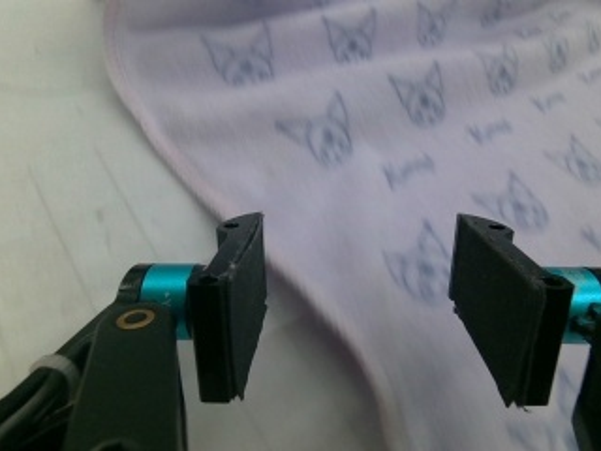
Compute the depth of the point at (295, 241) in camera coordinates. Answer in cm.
Close to 11.0 centimeters.
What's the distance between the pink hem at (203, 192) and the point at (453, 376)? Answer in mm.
Close to 95 millimeters.
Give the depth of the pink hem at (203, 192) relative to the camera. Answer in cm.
Its depth is about 13.4 centimeters.
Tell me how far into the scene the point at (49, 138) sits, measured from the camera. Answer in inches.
5.5 inches, roughly.
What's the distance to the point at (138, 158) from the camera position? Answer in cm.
Roughly 14.1 centimeters from the viewpoint.
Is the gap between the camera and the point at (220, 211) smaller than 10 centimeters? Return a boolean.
False
